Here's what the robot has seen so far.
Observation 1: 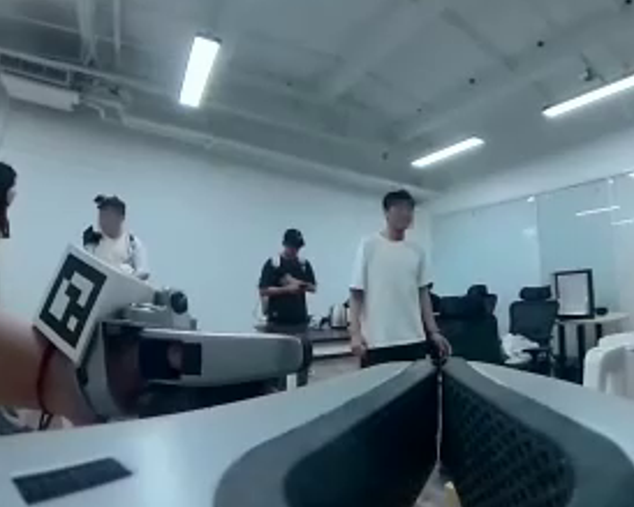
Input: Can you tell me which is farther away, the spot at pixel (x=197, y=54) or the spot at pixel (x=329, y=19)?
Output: spot at pixel (x=329, y=19)
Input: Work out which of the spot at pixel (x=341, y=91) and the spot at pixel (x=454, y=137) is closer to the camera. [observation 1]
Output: spot at pixel (x=341, y=91)
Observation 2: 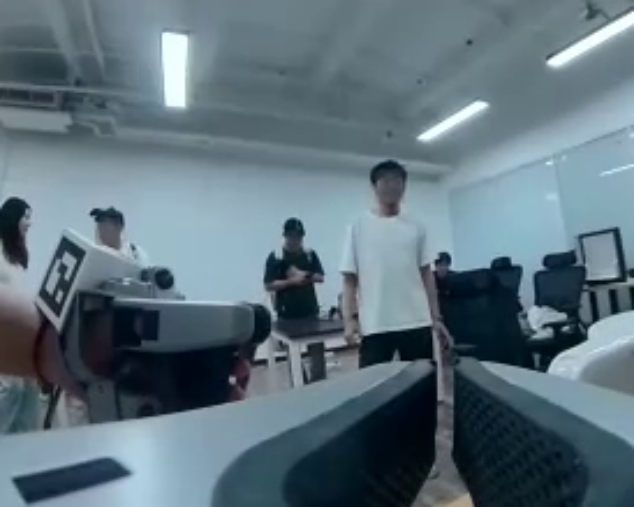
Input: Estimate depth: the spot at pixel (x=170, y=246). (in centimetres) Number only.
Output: 444
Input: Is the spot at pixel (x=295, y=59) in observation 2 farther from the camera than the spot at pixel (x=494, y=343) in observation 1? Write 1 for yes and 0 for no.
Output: 1
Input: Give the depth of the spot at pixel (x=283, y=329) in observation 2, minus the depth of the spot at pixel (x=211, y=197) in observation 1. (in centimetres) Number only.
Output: -216
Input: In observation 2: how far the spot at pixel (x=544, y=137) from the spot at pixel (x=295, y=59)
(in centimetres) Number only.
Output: 344
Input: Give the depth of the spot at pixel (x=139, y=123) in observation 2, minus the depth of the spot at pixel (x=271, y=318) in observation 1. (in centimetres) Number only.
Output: 95
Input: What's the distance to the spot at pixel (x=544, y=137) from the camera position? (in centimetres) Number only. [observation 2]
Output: 367
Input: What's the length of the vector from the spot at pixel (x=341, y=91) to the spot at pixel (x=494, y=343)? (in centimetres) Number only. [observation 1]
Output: 354
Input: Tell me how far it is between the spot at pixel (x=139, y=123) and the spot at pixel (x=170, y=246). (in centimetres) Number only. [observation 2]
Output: 151
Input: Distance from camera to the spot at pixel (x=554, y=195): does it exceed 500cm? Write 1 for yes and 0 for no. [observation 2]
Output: 0
